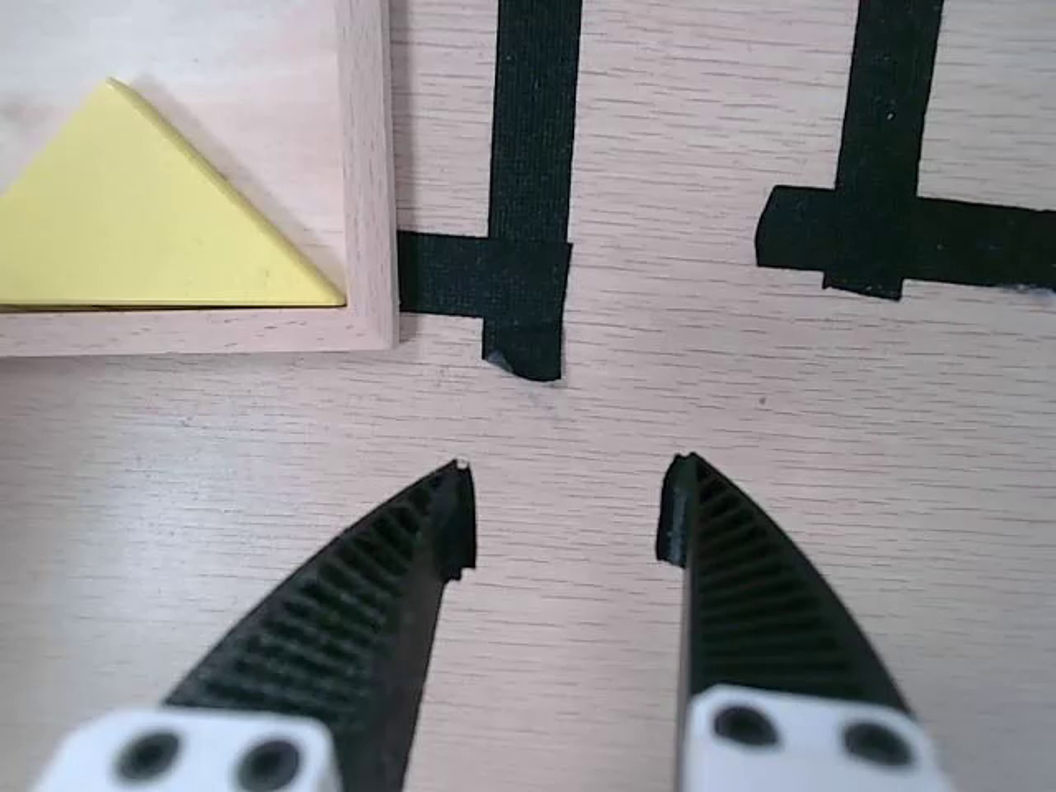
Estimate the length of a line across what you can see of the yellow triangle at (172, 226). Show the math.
Physical span ≈ 3.9 cm
Edges: (172, 127), (172, 306)
Span in the image = 306 - 127 = 179 px
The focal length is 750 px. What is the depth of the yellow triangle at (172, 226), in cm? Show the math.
Depth = focal length · physical span / span in the image = 750 · 3.9 / 179 = 16.3 cm
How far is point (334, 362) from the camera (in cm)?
17.9
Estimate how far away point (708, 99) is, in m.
0.169
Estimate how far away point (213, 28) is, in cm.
16.7
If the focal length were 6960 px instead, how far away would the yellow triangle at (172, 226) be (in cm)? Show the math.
Depth = focal length · physical span / span in the image = 6960 · 3.9 / 179 = 151.6 cm
